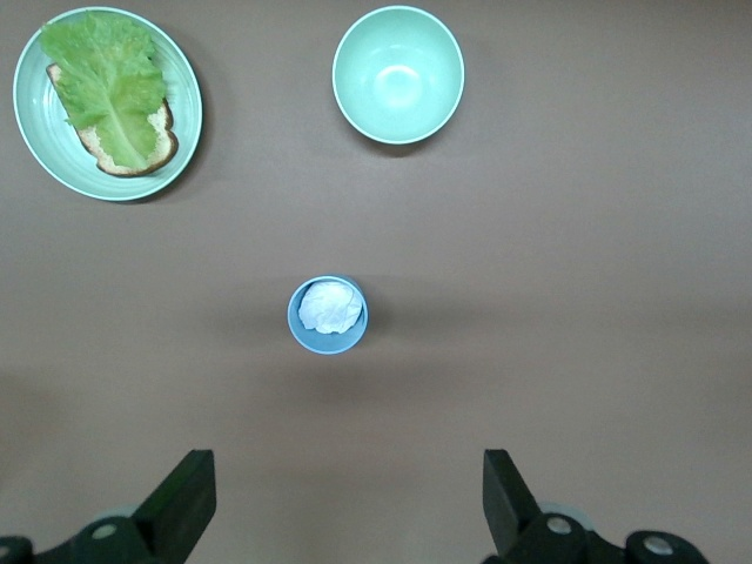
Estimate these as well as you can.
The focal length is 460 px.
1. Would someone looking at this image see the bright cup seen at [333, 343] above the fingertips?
yes
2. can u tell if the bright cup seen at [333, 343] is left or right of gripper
left
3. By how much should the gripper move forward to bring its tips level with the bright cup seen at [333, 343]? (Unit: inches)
about 13.3 inches
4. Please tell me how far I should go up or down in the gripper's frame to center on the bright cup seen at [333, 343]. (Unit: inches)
1.2 inches down
